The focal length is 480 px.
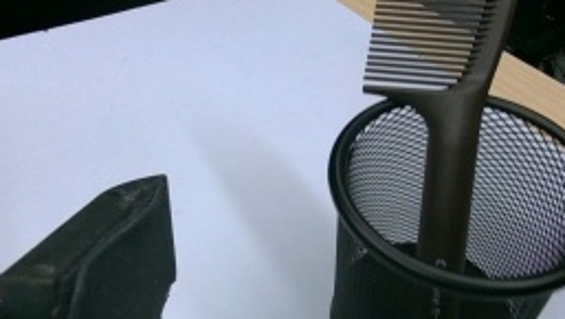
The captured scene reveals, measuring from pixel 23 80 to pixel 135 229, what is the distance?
352mm

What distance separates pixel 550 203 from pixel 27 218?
263 mm

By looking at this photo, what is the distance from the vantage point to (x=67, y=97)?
1.178 ft

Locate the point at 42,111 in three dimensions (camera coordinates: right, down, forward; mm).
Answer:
(-164, -33, 348)

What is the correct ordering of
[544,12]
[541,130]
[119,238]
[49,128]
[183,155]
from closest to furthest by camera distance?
[119,238], [541,130], [183,155], [49,128], [544,12]

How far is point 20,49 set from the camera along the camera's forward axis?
0.408 meters

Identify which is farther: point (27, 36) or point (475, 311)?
point (27, 36)

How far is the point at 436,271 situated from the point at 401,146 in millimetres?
69

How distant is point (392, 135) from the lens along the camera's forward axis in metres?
0.179

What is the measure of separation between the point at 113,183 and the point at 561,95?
33.8 centimetres

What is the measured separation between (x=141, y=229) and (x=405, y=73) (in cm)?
11.7

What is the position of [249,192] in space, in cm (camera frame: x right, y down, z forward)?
(-1.8, 1.9, 28.3)

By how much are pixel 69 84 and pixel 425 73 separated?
0.294 m

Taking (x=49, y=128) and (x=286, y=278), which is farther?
(x=49, y=128)

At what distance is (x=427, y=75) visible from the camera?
0.162 m

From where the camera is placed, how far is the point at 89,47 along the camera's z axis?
16.13 inches

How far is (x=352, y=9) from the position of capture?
0.461 m

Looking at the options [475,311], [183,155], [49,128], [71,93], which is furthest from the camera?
[71,93]

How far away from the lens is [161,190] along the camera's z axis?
0.283ft

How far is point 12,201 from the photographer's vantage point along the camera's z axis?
11.33 inches

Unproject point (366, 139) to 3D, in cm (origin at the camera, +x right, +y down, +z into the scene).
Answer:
(3.1, -0.7, 17.2)

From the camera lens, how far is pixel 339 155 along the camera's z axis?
0.159 meters

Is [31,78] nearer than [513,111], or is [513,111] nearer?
[513,111]
